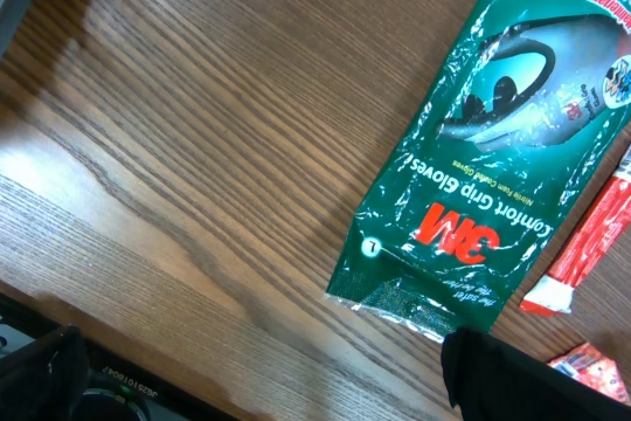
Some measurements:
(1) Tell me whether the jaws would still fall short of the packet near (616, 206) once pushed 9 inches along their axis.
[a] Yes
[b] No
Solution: [b] No
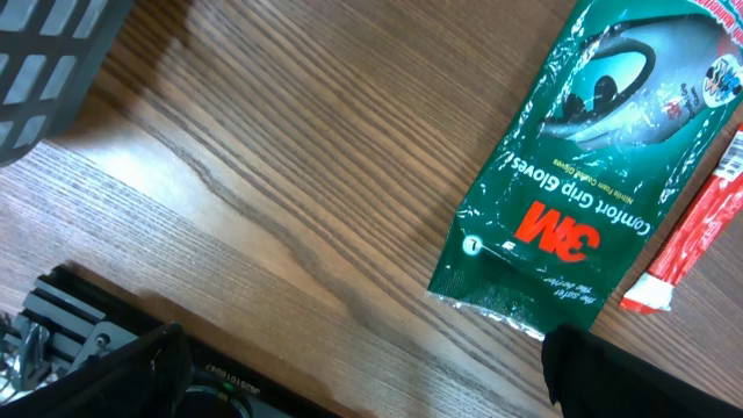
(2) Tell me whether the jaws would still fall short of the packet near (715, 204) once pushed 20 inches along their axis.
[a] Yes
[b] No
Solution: [b] No
